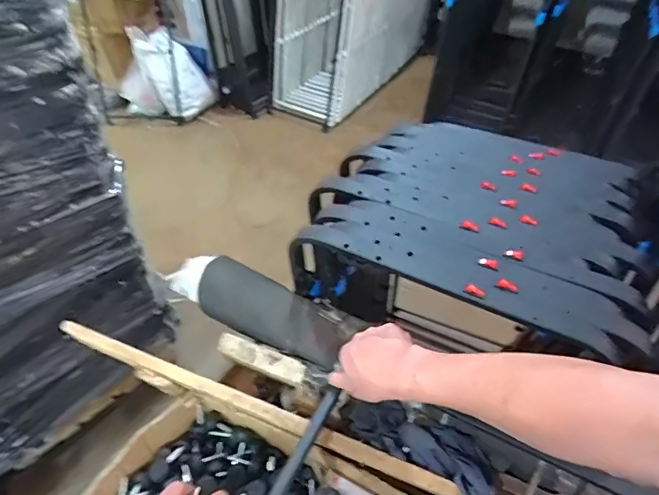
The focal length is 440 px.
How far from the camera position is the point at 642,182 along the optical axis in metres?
0.833

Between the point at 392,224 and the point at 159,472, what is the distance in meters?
0.521

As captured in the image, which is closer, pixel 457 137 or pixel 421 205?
pixel 421 205

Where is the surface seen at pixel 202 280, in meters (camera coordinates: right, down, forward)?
(-0.239, 0.063, 0.826)

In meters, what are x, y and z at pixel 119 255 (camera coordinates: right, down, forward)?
(-0.570, 0.021, 1.186)

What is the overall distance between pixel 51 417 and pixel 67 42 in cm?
100.6

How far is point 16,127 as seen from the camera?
0.866 m

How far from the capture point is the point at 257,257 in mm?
2565

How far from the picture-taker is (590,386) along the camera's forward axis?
36.0 cm

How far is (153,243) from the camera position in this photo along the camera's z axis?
2.601 metres

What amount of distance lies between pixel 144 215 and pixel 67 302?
5.084ft

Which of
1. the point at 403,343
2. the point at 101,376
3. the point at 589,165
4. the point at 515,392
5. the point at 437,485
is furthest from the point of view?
the point at 101,376

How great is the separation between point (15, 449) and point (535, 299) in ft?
4.766

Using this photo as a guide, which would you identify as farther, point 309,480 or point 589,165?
point 589,165

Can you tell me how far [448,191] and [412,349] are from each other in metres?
0.325

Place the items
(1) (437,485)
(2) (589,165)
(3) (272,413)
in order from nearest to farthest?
1. (1) (437,485)
2. (3) (272,413)
3. (2) (589,165)

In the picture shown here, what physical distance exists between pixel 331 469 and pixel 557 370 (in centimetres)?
40.8

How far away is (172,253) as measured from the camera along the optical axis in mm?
2614

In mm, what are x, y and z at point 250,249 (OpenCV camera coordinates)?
(-465, 14, 2568)

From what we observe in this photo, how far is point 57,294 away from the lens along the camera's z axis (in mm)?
1105

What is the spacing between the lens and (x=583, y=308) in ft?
1.799

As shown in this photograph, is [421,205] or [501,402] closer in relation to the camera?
[501,402]

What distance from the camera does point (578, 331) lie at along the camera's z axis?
52.6 centimetres
